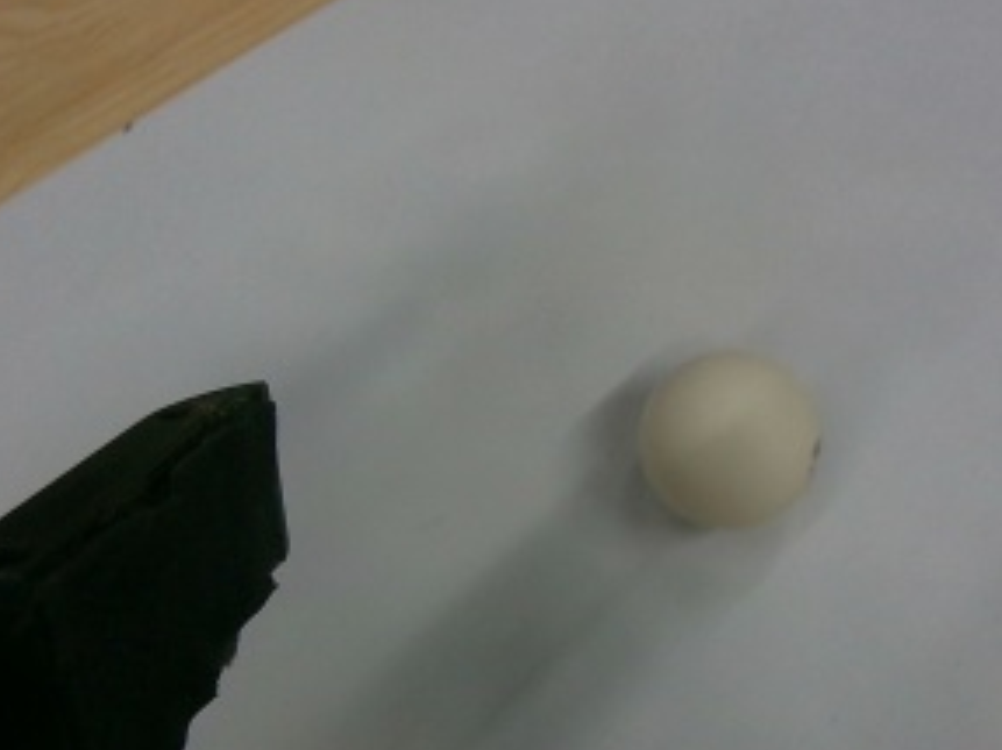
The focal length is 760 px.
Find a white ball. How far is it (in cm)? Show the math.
Position in the image: (727, 427)
Endpoints: (640, 439), (818, 439)
Apparent size = 818 - 640 = 178 px
Real size ~ 3.8 cm
Distance = focal length * real size / apparent size = 760 * 3.8 / 178 = 16.2 cm
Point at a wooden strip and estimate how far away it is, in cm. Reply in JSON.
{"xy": [26, 75], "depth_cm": 24.4}
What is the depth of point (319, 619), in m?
0.172
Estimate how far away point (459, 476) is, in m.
0.186
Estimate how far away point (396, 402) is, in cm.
19.2
